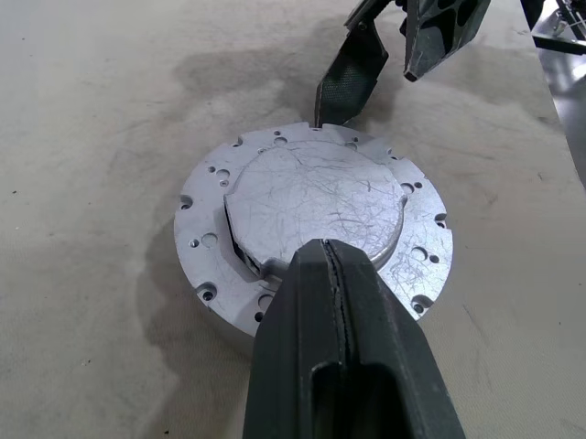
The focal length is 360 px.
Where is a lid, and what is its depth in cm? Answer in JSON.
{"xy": [315, 198], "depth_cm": 11.9}
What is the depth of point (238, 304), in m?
0.104
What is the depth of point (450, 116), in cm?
21.1
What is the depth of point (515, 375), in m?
0.124
